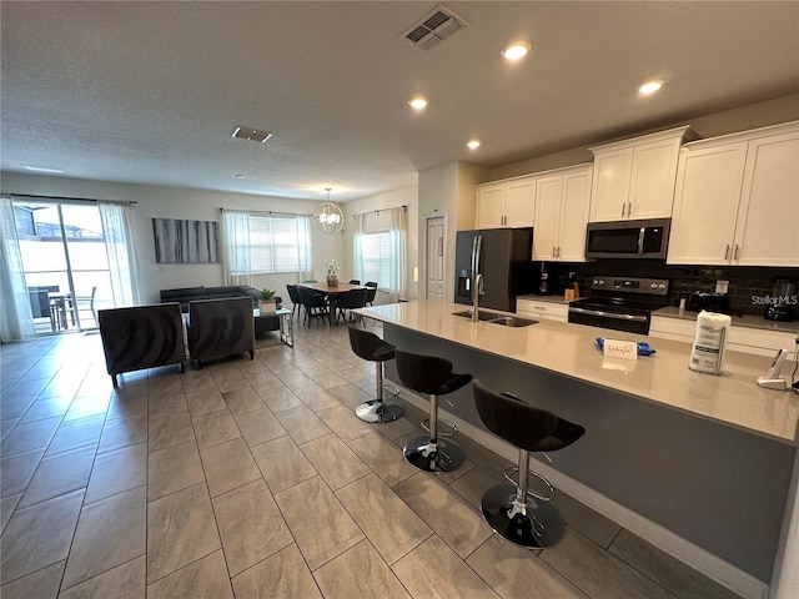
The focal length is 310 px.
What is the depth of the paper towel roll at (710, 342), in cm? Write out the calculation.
Endpoints: (715, 312), (704, 373)
True size ~ 27.4 cm
Size in the image = sqrt((715 - 704)**2 + (373 - 312)**2) = 62 px
Depth = focal length * true size / size in the image = 310 * 27.4 / 62 = 137.0 cm
